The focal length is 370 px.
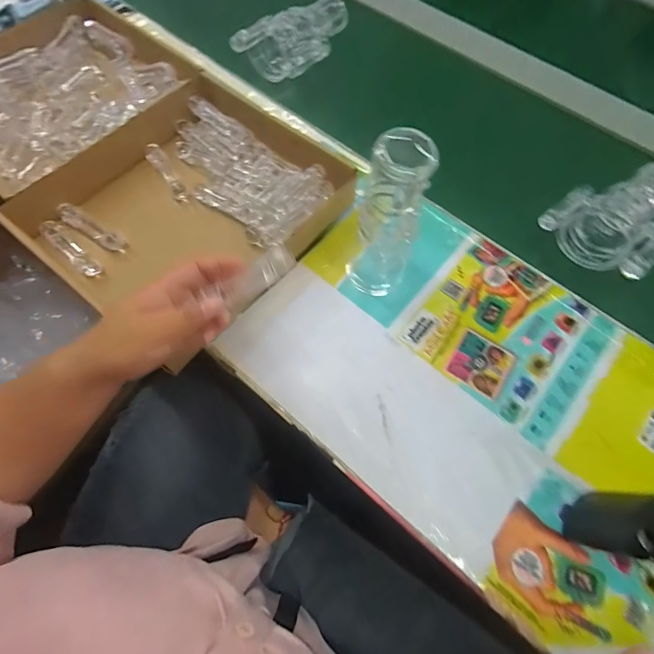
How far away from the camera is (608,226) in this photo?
45.1cm

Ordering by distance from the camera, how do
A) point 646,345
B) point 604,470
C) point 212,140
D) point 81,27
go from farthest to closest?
point 81,27 > point 212,140 > point 646,345 > point 604,470

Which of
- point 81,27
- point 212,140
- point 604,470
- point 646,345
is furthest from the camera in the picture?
point 81,27

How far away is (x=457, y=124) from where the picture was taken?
0.60 m

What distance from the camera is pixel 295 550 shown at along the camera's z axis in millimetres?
493

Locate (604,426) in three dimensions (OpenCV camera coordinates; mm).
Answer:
(298, 107, 398)

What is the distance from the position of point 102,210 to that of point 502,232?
62.7 cm

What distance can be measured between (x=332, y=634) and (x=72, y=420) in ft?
1.24

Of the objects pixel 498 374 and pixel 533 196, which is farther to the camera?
pixel 533 196

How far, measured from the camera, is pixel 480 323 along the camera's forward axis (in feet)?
1.41

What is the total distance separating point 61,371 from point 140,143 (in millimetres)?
334

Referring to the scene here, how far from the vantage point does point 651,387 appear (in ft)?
1.34

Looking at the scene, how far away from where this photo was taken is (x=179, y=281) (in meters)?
0.30

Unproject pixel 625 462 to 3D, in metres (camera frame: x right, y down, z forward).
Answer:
(0.303, 0.138, 0.375)

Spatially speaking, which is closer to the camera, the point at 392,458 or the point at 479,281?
the point at 392,458

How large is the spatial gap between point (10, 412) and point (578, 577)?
52.1 centimetres

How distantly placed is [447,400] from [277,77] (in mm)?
540

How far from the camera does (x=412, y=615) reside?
1.389 ft

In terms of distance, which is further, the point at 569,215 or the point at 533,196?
the point at 533,196

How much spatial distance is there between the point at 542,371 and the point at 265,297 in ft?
1.06

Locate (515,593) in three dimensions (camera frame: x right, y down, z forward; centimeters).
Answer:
(16.9, 24.0, 33.2)

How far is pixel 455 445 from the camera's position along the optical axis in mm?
390

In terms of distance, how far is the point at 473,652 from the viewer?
1.224ft
